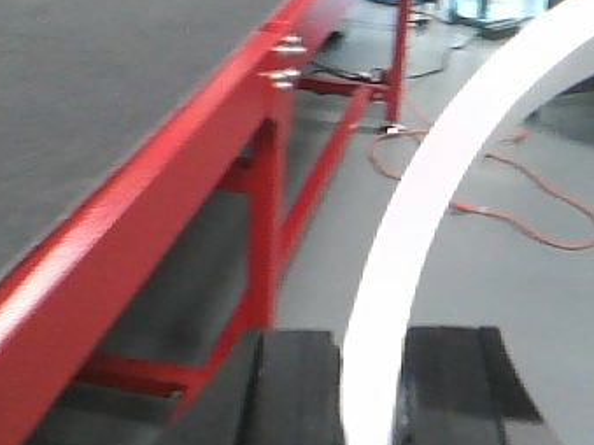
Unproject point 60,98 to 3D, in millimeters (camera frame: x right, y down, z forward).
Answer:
(-254, -134, 944)

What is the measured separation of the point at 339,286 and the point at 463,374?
1848mm

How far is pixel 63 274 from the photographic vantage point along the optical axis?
26.00 inches

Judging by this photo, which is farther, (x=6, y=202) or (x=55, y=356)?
(x=6, y=202)

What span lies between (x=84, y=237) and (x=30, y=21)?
518mm

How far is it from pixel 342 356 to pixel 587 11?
0.191ft

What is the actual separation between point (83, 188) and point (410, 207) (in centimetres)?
69.2

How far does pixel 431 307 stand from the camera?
6.221 ft

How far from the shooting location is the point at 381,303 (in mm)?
109

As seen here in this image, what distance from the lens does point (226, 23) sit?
1.135 meters

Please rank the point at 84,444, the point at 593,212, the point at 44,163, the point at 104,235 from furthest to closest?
the point at 593,212 → the point at 84,444 → the point at 44,163 → the point at 104,235

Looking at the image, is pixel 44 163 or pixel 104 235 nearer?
pixel 104 235

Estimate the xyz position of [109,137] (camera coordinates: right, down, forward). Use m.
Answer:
(-0.186, -0.085, 0.873)

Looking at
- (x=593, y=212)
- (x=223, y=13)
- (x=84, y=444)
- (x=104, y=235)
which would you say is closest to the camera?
(x=104, y=235)

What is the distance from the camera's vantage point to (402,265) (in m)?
0.112

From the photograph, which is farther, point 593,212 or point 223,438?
point 593,212

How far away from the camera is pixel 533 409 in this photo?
9.4cm

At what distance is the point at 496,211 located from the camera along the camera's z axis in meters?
2.251

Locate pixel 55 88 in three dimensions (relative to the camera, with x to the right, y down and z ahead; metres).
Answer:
(-0.265, -0.148, 0.963)

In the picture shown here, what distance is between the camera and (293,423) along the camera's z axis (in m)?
0.095

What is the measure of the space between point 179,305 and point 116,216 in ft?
3.775

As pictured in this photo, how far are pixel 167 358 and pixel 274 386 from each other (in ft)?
5.467

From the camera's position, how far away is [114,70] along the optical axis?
1001 mm
